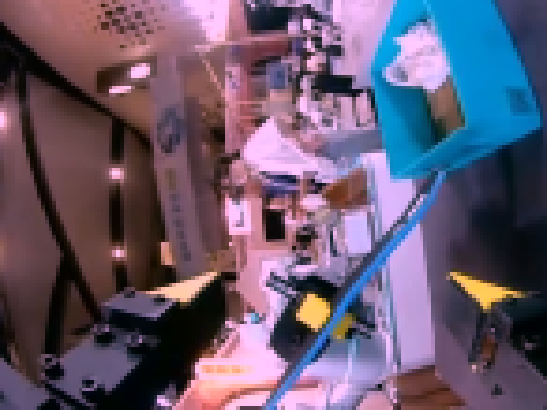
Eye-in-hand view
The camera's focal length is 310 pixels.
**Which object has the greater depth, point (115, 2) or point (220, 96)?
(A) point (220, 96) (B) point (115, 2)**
(A) point (220, 96)

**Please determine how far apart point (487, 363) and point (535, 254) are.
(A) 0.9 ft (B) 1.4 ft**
(B) 1.4 ft

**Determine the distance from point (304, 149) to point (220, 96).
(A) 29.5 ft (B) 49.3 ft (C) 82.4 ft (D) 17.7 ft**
(D) 17.7 ft

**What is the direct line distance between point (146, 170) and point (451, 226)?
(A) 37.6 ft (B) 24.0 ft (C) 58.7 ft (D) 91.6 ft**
(B) 24.0 ft

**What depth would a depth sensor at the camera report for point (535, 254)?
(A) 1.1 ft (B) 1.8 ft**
(A) 1.1 ft

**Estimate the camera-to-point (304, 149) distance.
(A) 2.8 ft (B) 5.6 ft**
(B) 5.6 ft

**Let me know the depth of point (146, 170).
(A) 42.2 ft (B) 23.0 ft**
(B) 23.0 ft

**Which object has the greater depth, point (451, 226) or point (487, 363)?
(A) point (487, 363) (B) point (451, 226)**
(B) point (451, 226)

